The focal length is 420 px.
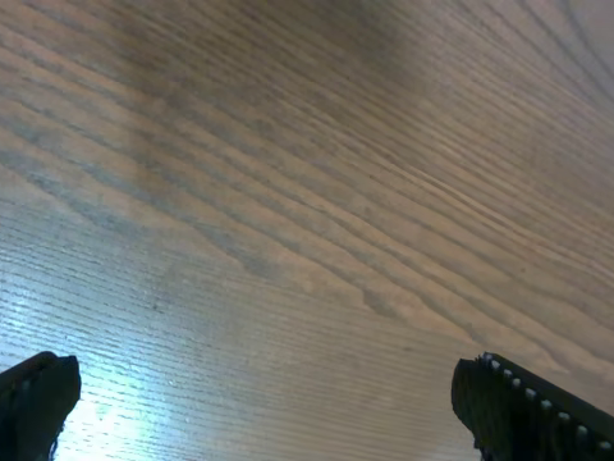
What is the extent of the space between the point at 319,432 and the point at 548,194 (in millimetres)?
229

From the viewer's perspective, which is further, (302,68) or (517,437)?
(302,68)

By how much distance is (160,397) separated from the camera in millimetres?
226

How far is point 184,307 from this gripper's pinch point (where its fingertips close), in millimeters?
141

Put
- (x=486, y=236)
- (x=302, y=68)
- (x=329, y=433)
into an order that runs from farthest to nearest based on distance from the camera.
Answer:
(x=486, y=236) > (x=329, y=433) > (x=302, y=68)

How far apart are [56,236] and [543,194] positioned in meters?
0.312

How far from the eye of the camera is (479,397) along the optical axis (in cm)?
9.5

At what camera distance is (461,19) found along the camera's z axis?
26.0 centimetres

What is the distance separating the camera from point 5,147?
17.9cm

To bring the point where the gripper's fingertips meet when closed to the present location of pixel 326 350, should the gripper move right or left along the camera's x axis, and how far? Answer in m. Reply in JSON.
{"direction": "right", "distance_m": 0.021}

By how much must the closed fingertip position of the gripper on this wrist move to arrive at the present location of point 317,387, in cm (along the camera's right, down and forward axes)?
(1.6, 6.5, 16.9)

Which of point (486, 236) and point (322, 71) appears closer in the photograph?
point (322, 71)

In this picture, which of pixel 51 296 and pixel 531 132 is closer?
pixel 51 296

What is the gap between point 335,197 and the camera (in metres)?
0.247

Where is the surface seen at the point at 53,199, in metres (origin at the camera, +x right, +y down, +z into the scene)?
(-0.123, -0.015, 0.190)

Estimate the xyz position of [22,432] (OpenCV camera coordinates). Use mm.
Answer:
(-56, 39, 76)

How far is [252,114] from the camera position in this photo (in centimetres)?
22.1

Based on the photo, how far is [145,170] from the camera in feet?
0.670

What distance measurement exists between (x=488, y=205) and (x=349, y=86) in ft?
0.419

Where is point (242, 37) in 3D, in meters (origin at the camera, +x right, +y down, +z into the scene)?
(-0.034, -0.100, 0.212)

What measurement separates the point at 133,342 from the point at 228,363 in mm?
55

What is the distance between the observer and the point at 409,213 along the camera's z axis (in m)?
0.268

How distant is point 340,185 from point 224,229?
7.3 centimetres

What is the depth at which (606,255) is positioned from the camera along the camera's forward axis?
0.344m

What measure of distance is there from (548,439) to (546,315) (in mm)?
292

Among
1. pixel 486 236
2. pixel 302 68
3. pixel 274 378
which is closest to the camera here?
pixel 302 68

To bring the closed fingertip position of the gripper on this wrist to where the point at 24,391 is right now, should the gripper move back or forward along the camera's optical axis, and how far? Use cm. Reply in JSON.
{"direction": "back", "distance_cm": 1.9}
